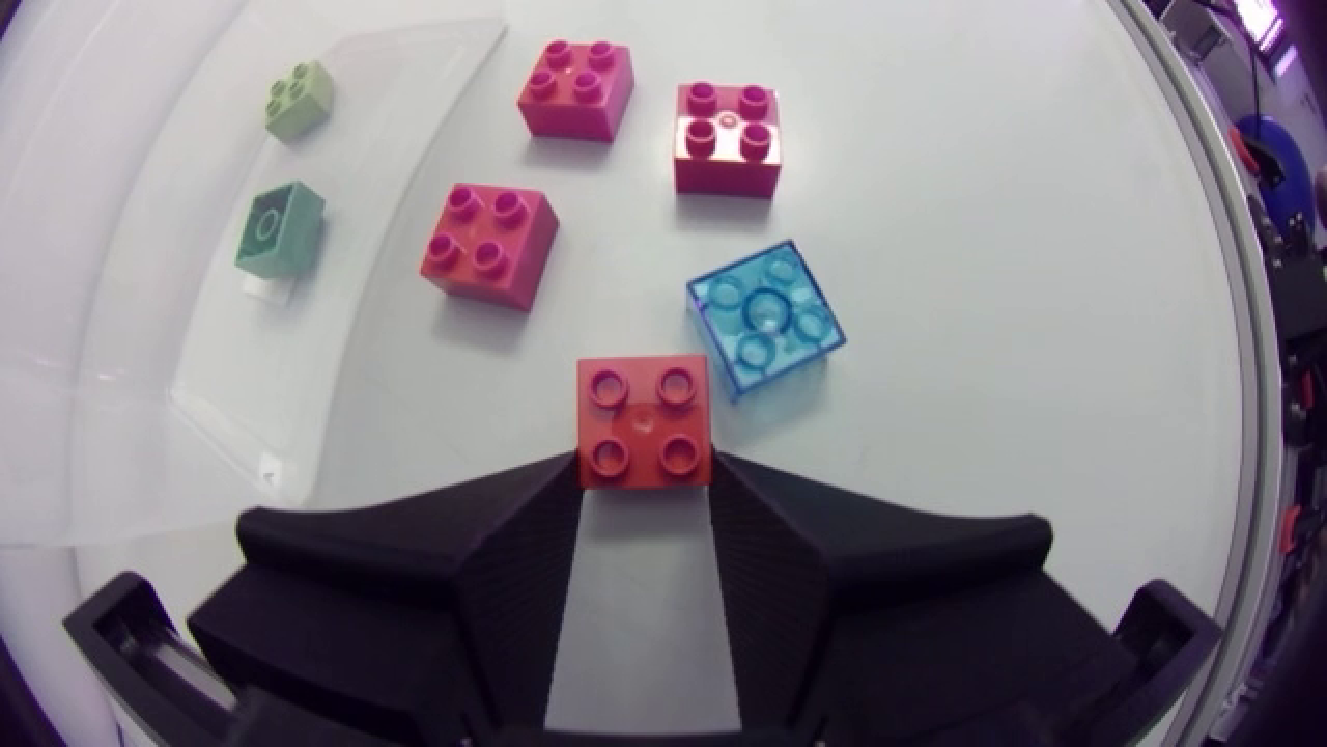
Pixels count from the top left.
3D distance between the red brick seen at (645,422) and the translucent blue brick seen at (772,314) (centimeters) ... 4.1
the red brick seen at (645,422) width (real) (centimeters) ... 3.0
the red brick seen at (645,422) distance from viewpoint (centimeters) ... 10.6
